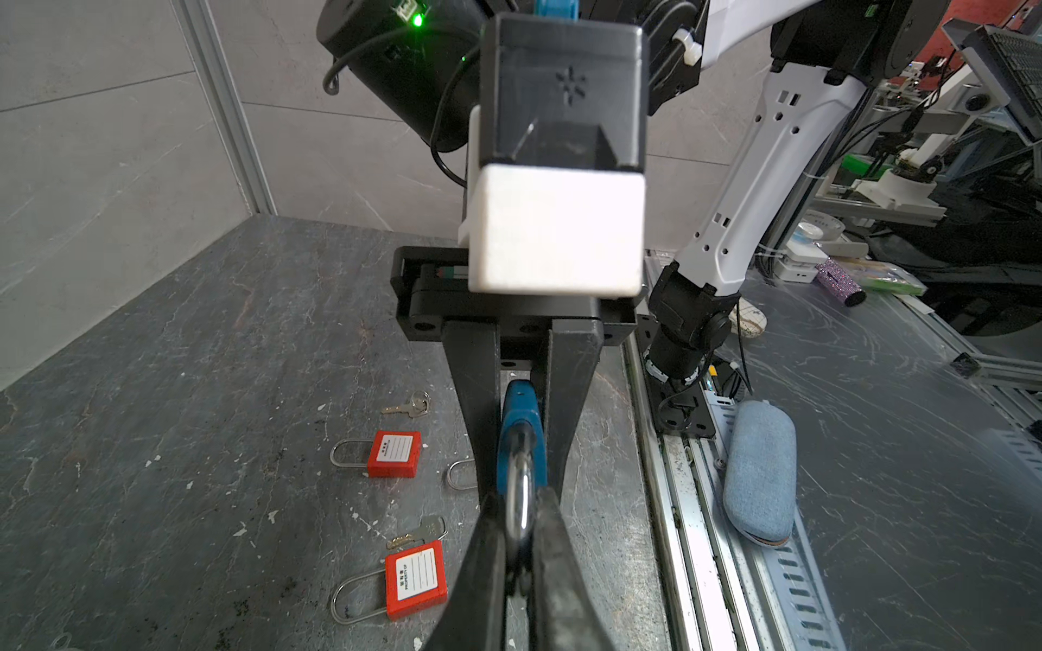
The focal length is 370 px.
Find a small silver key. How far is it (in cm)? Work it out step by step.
Pixel: (432, 530)
Endpoints: (387, 542), (445, 523)
Span in pixels = √((445 - 387)² + (542 - 523)²) = 61 px
Real span ≈ 5.2 cm
Distance = focal length · real span / span in pixels = 370 · 5.2 / 61 = 31.5 cm
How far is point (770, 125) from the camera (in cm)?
32.2
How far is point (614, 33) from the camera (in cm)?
6.2
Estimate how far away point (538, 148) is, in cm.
6.1
